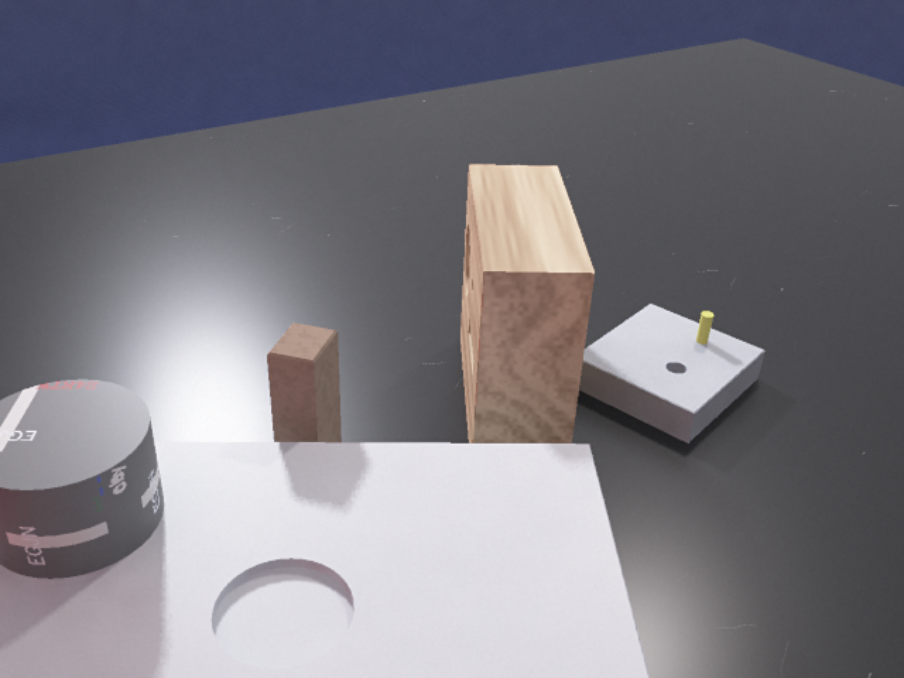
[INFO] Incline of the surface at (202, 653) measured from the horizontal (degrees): 0
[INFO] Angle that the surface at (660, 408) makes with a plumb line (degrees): 0
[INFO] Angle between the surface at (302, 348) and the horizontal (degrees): 0
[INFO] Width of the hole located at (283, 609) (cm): 3.6
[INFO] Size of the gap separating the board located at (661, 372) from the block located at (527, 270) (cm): 0.9
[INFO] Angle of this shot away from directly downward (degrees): 58
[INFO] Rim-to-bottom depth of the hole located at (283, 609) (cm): 0.3
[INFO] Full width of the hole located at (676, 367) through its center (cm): 0.9
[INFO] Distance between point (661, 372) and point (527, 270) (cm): 11.0
